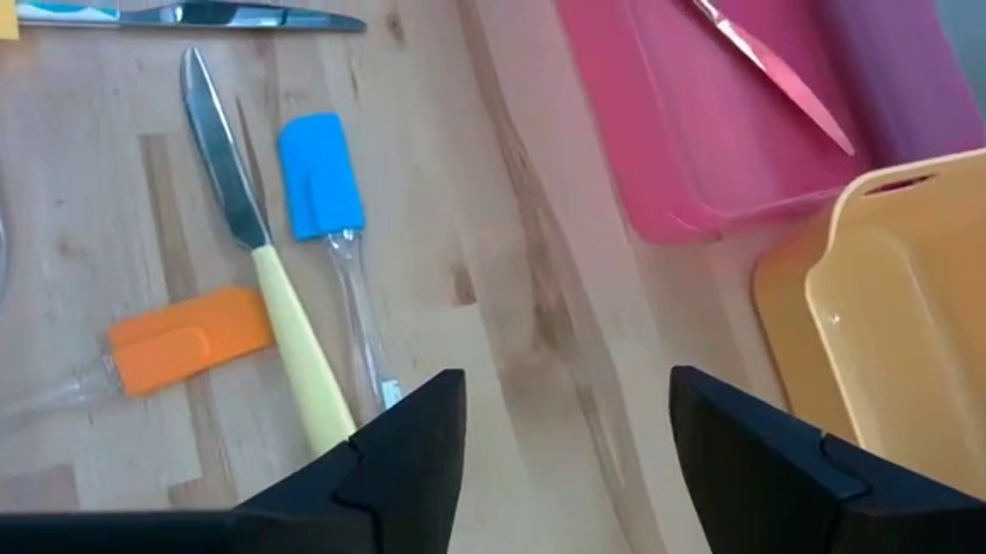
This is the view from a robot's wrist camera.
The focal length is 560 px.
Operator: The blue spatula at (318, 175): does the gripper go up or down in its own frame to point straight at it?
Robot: It's up in the gripper's frame.
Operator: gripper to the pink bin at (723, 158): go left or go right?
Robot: Right, that's it.
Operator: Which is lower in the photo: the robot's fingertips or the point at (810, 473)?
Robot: In the photo, the point at (810, 473) appears lower than the robot's fingertips.
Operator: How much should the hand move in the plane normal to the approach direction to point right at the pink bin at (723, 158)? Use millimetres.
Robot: It's 104 millimetres right and 21 millimetres up.
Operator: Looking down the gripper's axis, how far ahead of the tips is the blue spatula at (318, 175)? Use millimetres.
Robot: The blue spatula at (318, 175) is 165 millimetres ahead.
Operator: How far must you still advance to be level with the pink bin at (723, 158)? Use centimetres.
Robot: 23.4 centimetres forward.
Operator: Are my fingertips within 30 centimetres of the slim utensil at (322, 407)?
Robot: Yes
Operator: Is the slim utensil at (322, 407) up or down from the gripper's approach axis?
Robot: Move down.
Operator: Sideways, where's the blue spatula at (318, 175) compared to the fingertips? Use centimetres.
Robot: About 10.7 centimetres left.
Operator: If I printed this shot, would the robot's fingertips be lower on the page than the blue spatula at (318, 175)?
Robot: Yes.
